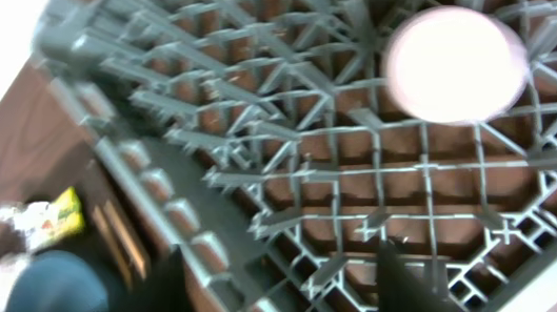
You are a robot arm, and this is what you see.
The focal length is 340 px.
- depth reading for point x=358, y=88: 0.294 m
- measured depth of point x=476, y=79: 0.160 m
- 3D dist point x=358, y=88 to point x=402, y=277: 0.239 m
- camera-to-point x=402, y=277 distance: 0.075 m
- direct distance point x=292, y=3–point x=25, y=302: 0.477 m
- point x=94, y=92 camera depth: 0.357 m
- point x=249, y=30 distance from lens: 0.343 m
